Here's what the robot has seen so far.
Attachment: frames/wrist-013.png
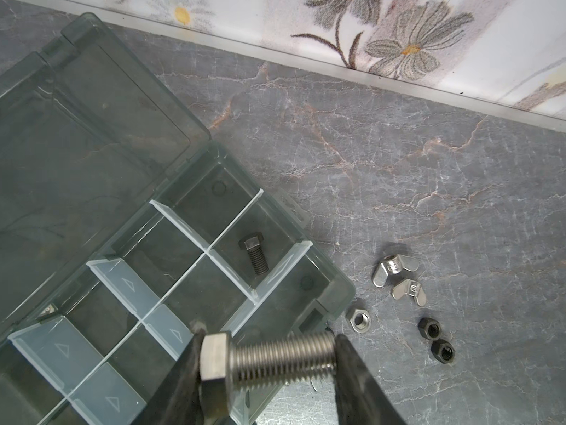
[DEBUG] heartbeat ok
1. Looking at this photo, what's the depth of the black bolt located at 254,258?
24.7 cm.
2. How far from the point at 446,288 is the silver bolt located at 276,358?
30.2 cm.
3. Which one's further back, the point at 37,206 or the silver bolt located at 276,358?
The point at 37,206.
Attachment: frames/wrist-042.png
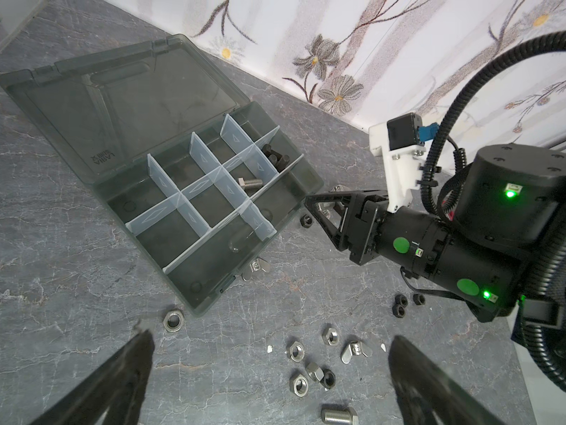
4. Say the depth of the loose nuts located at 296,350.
36.0 cm.
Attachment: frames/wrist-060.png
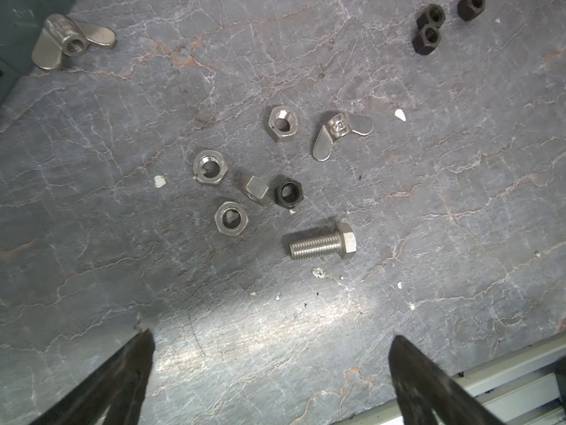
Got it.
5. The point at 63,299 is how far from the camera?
15.7 cm.
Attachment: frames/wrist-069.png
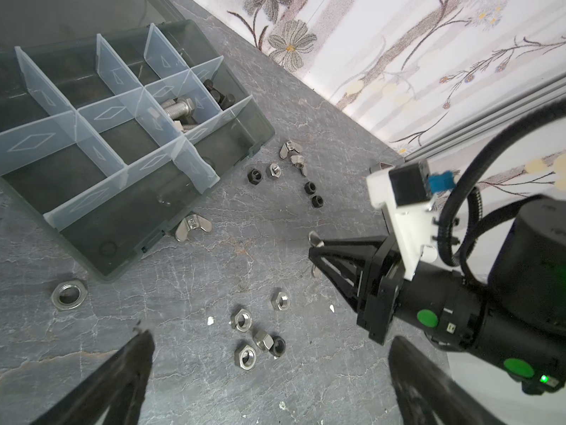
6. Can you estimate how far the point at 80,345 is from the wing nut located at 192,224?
14.6 cm.
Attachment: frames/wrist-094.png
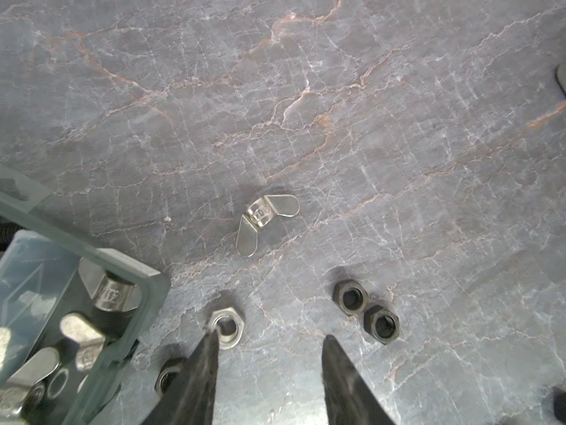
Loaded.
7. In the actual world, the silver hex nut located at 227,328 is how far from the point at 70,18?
25.7 cm.
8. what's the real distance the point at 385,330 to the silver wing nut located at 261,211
11.7 cm.
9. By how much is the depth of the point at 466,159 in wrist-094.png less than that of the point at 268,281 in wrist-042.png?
17.0 cm.
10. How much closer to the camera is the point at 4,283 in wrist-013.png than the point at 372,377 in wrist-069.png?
21.2 cm.
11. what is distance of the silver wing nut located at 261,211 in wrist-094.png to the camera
16.2 cm.
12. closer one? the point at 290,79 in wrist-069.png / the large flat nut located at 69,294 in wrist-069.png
The large flat nut located at 69,294 in wrist-069.png.
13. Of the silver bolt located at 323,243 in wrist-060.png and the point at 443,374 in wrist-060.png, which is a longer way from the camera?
The silver bolt located at 323,243 in wrist-060.png.
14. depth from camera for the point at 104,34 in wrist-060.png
17.0 cm.
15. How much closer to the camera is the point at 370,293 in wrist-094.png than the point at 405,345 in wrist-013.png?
10.7 cm.
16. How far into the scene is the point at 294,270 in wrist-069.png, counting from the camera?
38.6 cm.
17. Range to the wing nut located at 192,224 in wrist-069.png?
28.6 cm.
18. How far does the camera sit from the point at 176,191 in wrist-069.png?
29.9 cm.
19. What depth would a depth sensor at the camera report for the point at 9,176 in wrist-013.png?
22.8 cm.
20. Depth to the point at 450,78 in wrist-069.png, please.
64.1 cm.
